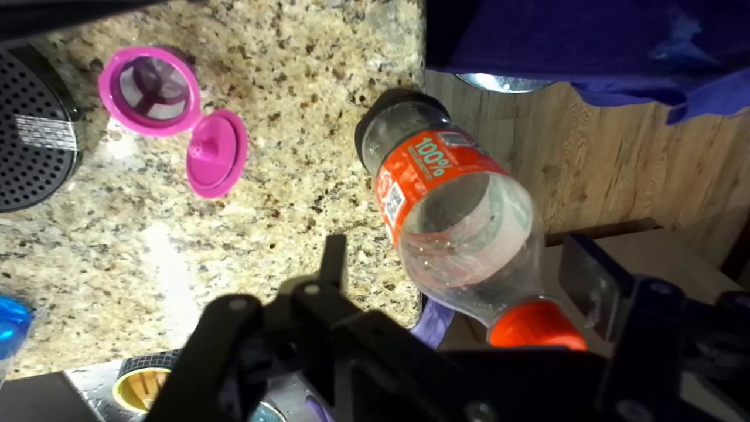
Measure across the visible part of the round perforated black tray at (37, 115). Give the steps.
Physical size ~ 9.3 cm
Edge pixels: (39, 54), (39, 201)
Apparent size = 201 - 54 = 147 px
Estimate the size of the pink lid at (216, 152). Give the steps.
Physical size ~ 5.1 cm
Edge pixels: (205, 197), (228, 111)
Apparent size = sqrt((228 - 205)**2 + (197 - 111)**2) = 89 px
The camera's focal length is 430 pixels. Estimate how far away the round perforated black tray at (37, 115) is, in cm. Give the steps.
Distance from the camera = focal length * physical size / apparent size = 430 * 9.3 / 147 = 27.2 cm
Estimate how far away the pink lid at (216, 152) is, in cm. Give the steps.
Distance from the camera = focal length * physical size / apparent size = 430 * 5.1 / 89 = 24.6 cm
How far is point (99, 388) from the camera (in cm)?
67.1
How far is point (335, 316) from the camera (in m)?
0.104
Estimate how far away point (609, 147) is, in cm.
157.6
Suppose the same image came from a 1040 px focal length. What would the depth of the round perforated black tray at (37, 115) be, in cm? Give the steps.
Distance from the camera = focal length * physical size / apparent size = 1040 * 9.3 / 147 = 65.8 cm
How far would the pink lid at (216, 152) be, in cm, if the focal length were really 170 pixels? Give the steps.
Distance from the camera = focal length * physical size / apparent size = 170 * 5.1 / 89 = 9.7 cm
